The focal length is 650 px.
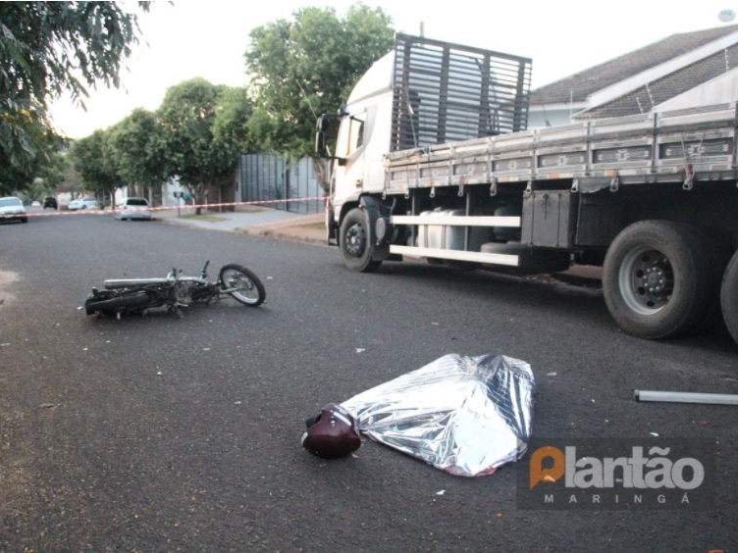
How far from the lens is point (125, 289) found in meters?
7.50

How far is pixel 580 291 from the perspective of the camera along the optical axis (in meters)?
9.62

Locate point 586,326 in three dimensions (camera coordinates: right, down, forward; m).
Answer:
(2.37, 0.54, 7.12)

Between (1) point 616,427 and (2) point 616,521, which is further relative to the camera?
(1) point 616,427

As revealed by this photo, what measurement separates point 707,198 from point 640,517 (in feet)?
14.2

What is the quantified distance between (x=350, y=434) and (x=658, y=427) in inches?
77.1

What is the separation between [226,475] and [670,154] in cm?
480

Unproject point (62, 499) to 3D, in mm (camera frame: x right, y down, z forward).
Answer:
(-1529, 1113, 3278)

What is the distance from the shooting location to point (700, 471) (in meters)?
3.49

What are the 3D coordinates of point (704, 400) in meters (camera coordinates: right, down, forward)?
(2.35, 0.87, 4.56)

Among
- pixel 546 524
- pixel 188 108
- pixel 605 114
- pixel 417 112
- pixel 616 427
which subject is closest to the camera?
pixel 546 524

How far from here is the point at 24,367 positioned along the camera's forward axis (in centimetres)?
572

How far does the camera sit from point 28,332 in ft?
23.2

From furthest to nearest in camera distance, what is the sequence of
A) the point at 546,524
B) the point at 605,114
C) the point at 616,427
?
the point at 605,114 → the point at 616,427 → the point at 546,524

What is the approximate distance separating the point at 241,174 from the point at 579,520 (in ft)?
126

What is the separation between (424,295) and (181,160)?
28.3m

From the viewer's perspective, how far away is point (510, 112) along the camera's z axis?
453 inches

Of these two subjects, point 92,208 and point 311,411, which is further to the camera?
point 92,208

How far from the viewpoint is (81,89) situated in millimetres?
5082

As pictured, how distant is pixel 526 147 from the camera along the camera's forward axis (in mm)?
7657

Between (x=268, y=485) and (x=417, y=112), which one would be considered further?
(x=417, y=112)

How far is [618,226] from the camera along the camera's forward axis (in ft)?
23.2

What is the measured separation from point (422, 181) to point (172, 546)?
7799mm
